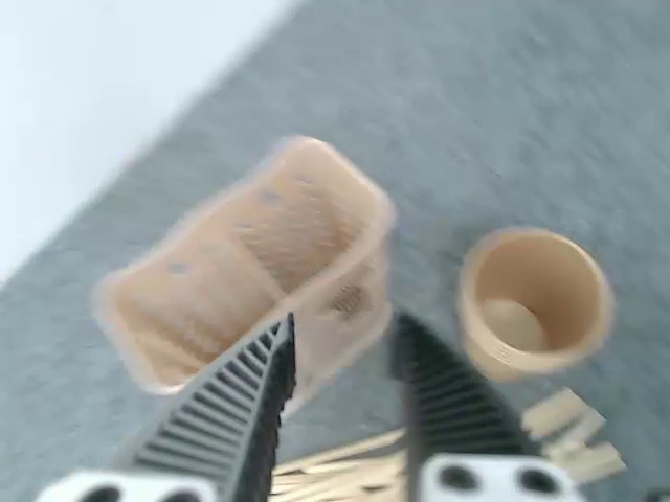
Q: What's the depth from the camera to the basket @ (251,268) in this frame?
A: 31.4 centimeters
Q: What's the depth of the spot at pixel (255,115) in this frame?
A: 48.9 centimeters
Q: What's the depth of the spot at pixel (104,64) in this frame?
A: 41.7 centimeters
